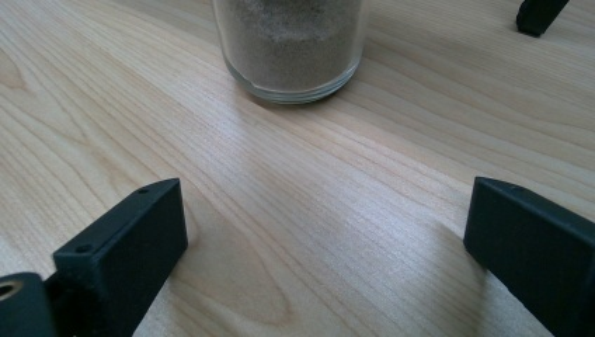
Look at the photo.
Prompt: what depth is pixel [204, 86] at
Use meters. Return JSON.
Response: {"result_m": 0.133}

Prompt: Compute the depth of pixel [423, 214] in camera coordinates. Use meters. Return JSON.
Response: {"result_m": 0.101}

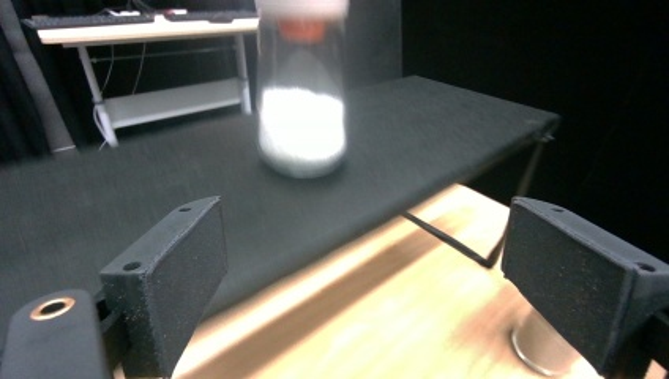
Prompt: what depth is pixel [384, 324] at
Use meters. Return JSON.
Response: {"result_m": 0.372}

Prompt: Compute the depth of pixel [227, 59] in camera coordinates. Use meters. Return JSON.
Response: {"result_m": 2.077}

